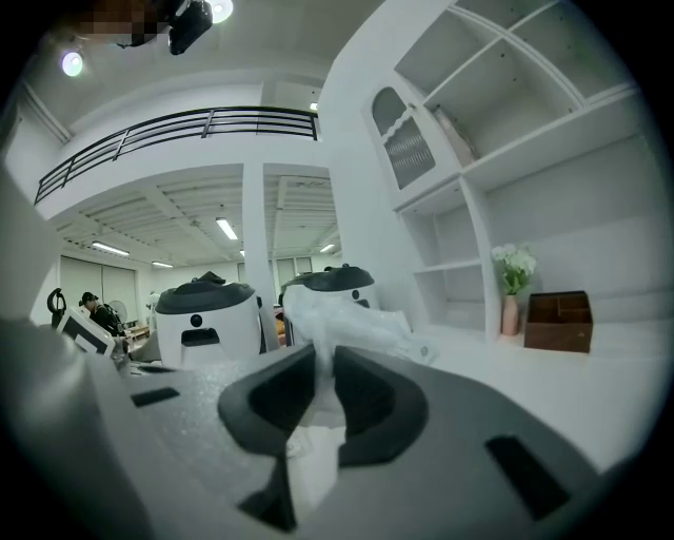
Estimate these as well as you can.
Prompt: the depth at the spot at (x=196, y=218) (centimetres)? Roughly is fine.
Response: about 238 cm

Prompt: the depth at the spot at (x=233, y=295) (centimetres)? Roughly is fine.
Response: about 65 cm

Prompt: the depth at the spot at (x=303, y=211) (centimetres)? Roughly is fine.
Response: about 317 cm

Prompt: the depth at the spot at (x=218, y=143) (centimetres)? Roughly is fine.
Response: about 121 cm

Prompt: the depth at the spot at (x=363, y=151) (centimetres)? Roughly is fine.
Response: about 106 cm

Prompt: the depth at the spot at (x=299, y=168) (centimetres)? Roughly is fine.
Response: about 163 cm

